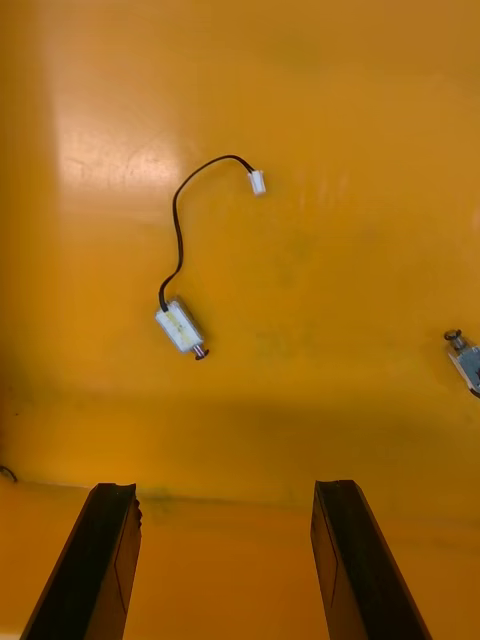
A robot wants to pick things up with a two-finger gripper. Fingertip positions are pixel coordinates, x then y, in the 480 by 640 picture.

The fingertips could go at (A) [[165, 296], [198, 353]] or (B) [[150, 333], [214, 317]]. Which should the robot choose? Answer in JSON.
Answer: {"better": "B", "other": "too_narrow"}

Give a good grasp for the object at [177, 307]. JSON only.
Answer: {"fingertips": [[144, 338], [216, 301]]}

